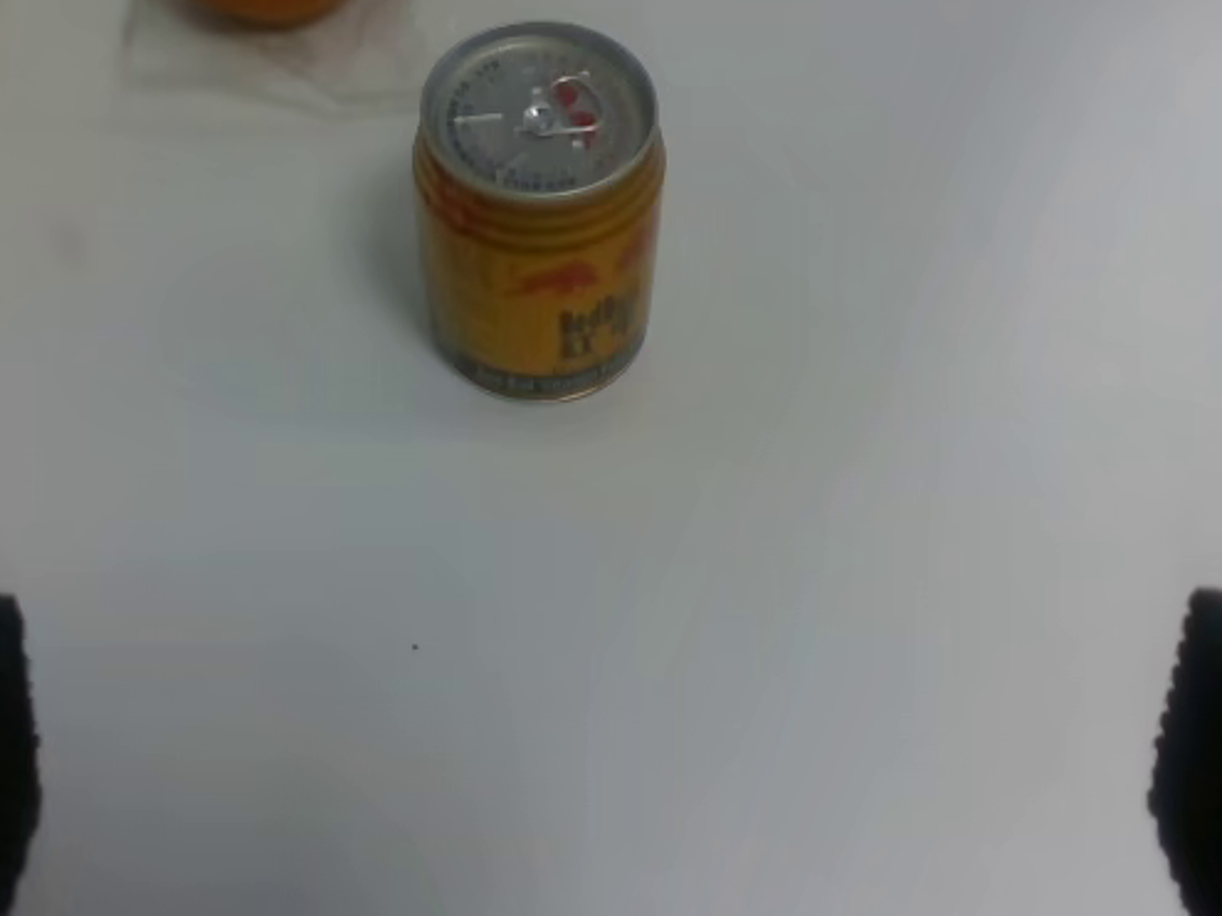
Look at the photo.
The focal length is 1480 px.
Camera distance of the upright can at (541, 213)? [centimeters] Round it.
36 cm
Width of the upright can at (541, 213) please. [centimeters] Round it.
6 cm
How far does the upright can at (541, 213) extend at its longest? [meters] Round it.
0.10 m
